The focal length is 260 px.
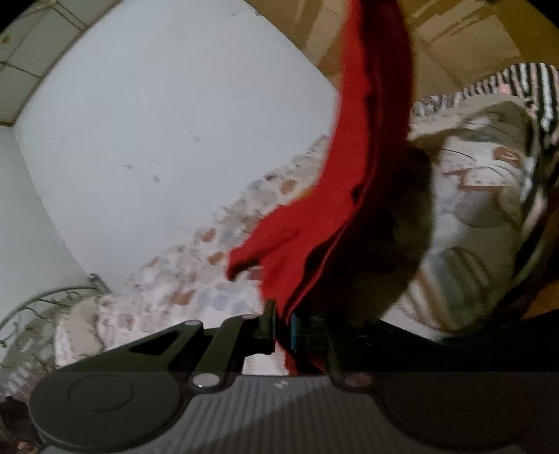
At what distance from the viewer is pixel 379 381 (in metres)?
0.056

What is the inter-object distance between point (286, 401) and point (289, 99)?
1.844 meters

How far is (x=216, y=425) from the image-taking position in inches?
1.67

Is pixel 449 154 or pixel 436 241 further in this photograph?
pixel 449 154

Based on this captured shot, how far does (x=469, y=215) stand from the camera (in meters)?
0.175

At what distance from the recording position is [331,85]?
1.581 meters

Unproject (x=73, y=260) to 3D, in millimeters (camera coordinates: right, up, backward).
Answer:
(-1691, -141, -1590)

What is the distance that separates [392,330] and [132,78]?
2.194 m

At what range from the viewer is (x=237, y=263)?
471 mm

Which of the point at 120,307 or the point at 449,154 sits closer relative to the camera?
the point at 449,154

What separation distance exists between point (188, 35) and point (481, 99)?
2.008m

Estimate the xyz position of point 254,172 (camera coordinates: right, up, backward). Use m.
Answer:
(-0.186, 0.465, -1.678)

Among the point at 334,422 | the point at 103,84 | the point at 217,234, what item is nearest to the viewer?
the point at 334,422

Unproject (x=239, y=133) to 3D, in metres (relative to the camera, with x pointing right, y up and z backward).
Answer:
(-0.286, 0.728, -1.615)

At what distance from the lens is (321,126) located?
1.645 m

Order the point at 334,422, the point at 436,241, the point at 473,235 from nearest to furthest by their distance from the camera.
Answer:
the point at 334,422 < the point at 473,235 < the point at 436,241

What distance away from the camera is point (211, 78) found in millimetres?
1506

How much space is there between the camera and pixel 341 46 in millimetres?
1134

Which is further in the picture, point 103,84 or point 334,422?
point 103,84

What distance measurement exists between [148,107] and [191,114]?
35.7 centimetres

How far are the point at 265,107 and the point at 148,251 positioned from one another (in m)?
1.312

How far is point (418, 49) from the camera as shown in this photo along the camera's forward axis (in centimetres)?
73.2

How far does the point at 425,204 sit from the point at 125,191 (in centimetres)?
191.3
